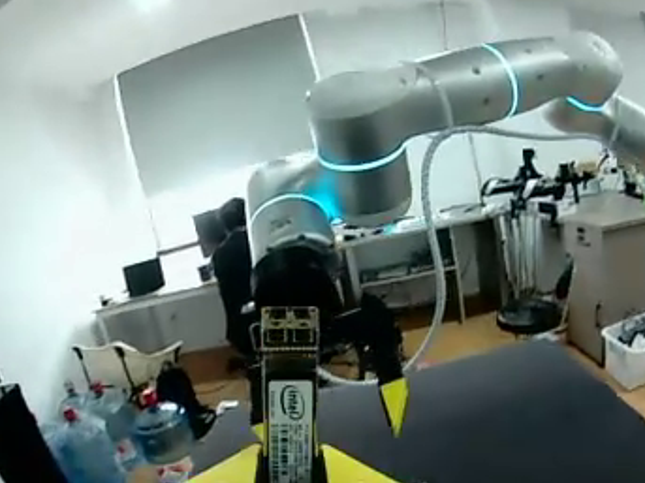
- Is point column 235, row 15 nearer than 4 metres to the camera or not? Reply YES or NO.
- YES
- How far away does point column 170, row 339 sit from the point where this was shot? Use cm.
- 327.1 centimetres
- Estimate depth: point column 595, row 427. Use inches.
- 16.1 inches
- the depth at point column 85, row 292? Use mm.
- 2483 millimetres
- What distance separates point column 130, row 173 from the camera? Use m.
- 3.092 metres
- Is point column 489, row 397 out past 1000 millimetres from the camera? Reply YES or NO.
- NO
